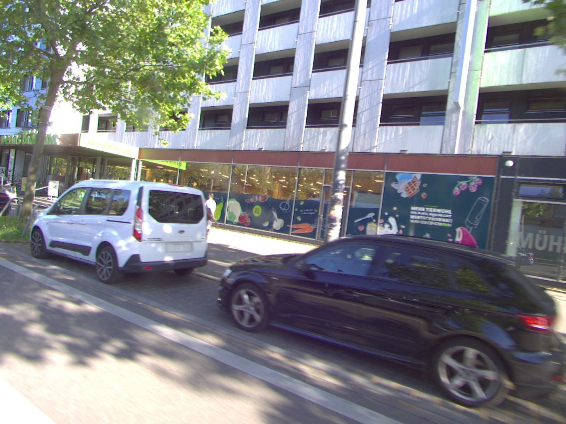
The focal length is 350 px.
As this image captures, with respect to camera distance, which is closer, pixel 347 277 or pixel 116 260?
pixel 347 277

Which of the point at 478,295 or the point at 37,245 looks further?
the point at 37,245

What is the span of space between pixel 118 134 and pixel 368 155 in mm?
21397

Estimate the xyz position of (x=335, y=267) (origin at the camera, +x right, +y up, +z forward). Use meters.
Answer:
(0.72, -0.72, 4.64)

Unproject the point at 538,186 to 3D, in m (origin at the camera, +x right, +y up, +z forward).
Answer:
(8.16, 0.81, 10.74)

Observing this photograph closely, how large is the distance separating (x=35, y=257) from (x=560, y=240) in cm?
1392

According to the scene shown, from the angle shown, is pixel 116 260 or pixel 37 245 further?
pixel 37 245

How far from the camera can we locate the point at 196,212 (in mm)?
6909

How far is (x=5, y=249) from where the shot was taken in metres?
8.40

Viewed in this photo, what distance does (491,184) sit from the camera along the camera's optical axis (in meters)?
11.3

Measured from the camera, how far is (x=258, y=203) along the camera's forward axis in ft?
55.0

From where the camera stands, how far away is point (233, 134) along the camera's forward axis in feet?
68.7

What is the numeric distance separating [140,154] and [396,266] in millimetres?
21466

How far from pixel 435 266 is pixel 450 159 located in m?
9.78

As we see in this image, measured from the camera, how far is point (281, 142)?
1891 cm

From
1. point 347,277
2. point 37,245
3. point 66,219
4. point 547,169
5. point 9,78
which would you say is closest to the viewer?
point 347,277

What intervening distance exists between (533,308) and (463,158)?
10108 millimetres

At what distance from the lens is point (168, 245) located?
6297mm

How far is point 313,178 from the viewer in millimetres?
18760

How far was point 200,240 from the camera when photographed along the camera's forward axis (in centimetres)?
690

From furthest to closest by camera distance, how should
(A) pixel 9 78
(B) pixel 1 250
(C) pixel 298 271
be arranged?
(A) pixel 9 78, (B) pixel 1 250, (C) pixel 298 271

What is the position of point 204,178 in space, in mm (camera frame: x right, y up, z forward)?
(-6480, 2662, 29670)

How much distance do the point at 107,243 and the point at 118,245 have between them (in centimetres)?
54
